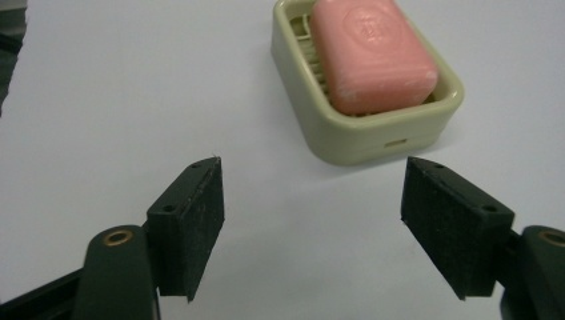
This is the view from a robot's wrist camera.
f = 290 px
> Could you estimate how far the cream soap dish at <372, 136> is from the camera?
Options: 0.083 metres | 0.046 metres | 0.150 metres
0.150 metres
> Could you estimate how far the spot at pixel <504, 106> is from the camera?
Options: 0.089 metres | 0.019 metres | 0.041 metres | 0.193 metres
0.193 metres
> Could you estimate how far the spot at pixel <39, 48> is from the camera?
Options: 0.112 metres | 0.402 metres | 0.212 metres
0.212 metres
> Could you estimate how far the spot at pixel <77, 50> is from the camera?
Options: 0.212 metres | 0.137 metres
0.212 metres
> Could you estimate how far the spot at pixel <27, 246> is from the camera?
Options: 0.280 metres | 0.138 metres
0.138 metres
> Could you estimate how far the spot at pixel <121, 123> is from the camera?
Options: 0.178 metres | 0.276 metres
0.178 metres
